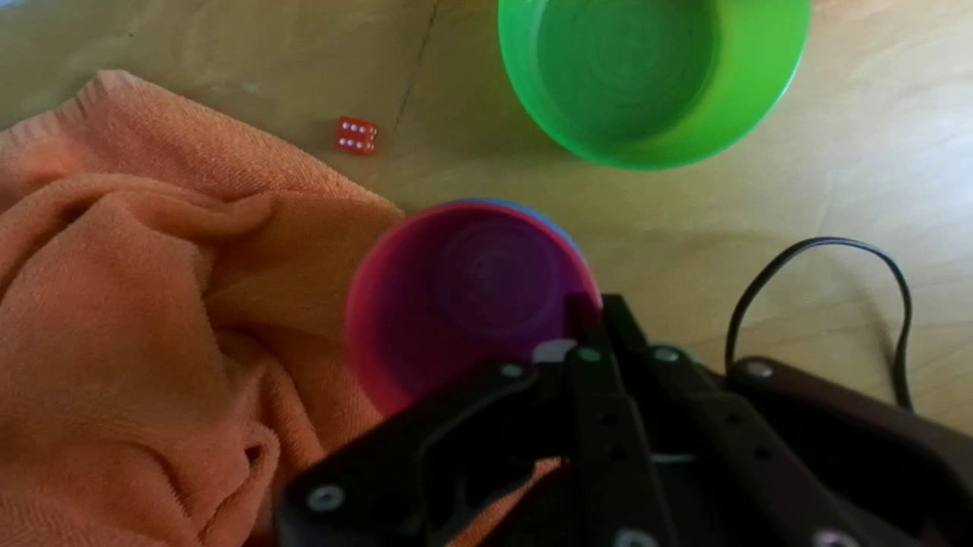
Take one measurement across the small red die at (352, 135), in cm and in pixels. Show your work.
True span ≈ 1.7 cm
Opposite edges: (338, 133), (375, 139)
Span in pixels = √((375 - 338)² + (139 - 133)²) = 37 px
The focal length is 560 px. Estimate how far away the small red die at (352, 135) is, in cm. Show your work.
Depth = focal length × true span / span in pixels = 560 × 1.7 / 37 = 25.7 cm
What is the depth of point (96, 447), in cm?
18.7
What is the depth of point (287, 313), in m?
0.238
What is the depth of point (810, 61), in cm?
26.0
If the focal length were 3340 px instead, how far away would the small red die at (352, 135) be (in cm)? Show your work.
Depth = focal length × true span / span in pixels = 3340 × 1.7 / 37 = 153.5 cm
